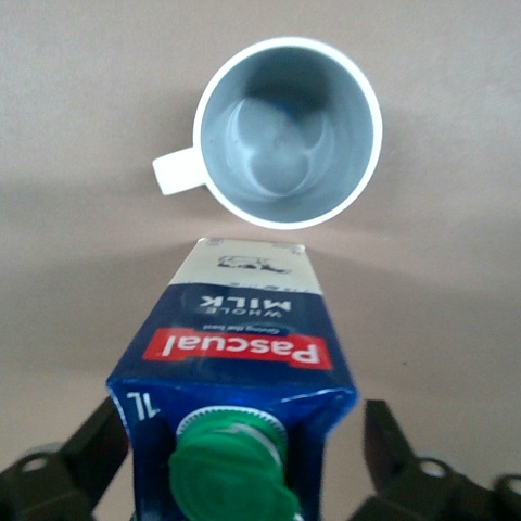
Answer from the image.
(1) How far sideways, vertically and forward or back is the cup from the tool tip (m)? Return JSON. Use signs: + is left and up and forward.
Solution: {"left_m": -0.020, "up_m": 0.139, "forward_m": 0.121}
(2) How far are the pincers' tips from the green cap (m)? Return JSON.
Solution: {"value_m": 0.056}
